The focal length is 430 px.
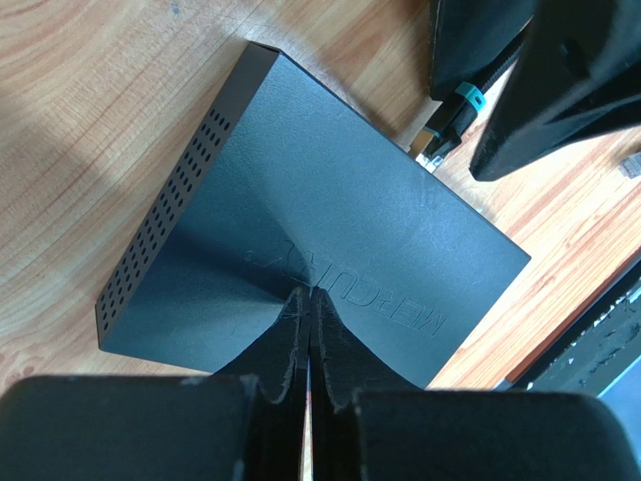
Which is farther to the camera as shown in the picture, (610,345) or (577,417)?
(610,345)

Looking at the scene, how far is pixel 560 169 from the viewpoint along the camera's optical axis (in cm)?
22.6

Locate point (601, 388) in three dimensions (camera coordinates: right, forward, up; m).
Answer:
(0.259, 0.400, -0.136)

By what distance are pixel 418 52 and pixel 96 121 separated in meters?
0.109

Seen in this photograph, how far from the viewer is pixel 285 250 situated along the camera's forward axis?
0.454ft

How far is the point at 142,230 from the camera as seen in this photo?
0.443ft

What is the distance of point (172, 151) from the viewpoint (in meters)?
0.132

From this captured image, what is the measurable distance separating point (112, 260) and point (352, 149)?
85mm

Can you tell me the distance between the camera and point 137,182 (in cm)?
13.2

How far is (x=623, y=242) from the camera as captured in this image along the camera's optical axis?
11.71 inches

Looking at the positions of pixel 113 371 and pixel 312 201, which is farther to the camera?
pixel 113 371

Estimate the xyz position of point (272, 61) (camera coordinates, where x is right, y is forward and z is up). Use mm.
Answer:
(-12, 110, 46)

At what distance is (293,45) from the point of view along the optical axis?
0.439 ft

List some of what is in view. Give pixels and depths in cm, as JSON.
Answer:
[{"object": "switch", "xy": [320, 226], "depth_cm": 14.0}, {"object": "plug", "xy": [451, 113], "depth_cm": 15.4}]

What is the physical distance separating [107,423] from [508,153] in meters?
0.125

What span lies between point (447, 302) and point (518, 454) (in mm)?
164

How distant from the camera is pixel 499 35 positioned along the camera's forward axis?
0.144 metres

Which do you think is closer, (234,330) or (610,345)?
(234,330)
